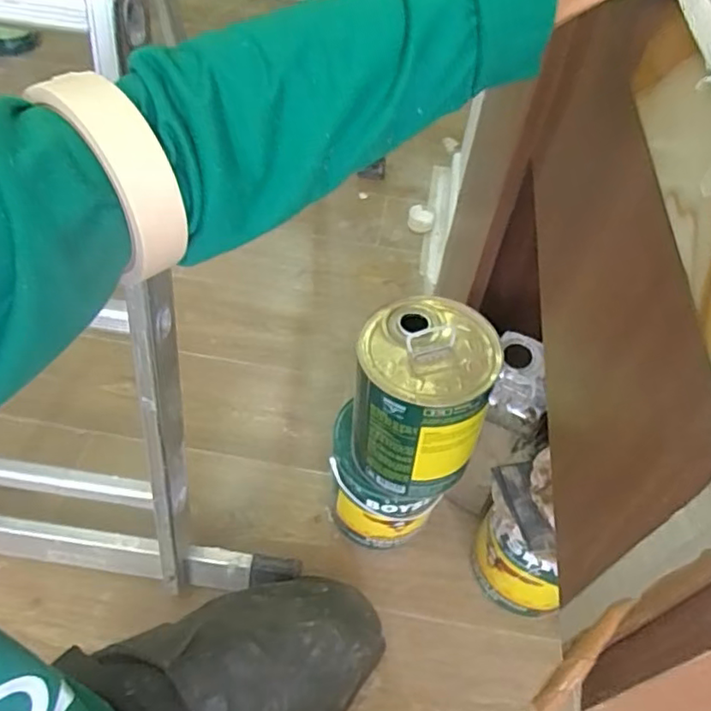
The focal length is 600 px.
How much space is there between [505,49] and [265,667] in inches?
23.75

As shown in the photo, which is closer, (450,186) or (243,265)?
(243,265)

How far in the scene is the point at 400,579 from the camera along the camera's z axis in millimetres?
914

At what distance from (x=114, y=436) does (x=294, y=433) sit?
12.24 inches

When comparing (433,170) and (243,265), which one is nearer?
(243,265)

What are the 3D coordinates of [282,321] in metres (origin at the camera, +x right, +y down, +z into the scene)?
(-0.154, -0.071, 1.258)

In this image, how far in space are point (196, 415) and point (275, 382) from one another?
0.16 metres

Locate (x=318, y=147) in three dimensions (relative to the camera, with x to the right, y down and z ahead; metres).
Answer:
(-0.018, -0.100, 0.288)

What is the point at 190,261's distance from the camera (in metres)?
0.31

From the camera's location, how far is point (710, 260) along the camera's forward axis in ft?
0.77

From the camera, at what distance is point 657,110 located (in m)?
0.31

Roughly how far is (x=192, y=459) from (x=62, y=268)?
813mm

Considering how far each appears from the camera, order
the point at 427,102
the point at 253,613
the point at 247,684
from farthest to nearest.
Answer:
the point at 253,613, the point at 247,684, the point at 427,102

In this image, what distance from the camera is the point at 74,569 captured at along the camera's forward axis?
872 mm

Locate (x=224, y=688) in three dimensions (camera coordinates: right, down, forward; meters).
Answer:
(-0.126, 0.319, 0.575)

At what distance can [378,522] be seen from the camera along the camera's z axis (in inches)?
33.75

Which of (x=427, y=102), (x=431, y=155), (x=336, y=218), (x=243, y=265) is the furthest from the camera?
(x=431, y=155)

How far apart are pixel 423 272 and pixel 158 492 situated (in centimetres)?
82.5

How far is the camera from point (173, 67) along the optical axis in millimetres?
265

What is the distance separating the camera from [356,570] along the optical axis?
924 mm

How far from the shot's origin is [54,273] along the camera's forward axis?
0.24m

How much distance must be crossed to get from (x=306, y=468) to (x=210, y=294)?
464 mm

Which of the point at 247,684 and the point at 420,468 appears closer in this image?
the point at 247,684
